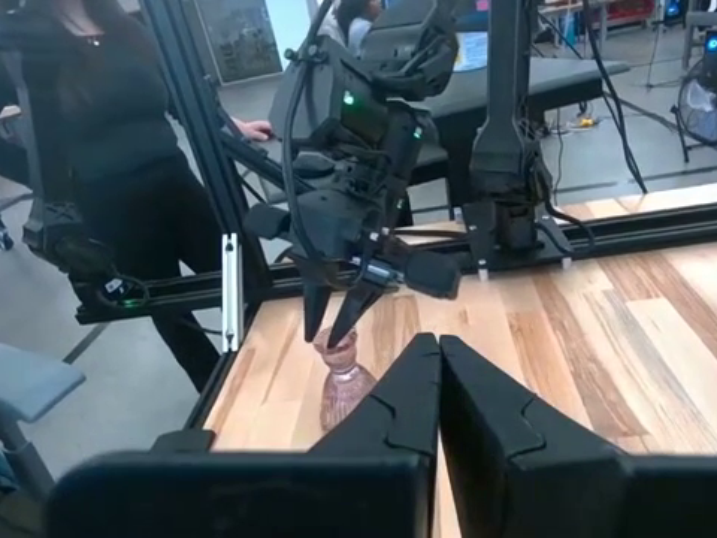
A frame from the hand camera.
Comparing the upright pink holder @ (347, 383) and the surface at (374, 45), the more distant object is the upright pink holder @ (347, 383).
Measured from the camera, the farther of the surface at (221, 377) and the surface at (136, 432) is the surface at (136, 432).
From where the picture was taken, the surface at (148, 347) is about 2.263m away.
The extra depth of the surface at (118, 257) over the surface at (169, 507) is 0.720m.
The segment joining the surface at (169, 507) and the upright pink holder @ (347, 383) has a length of 0.462m.
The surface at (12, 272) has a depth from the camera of 3.490m.
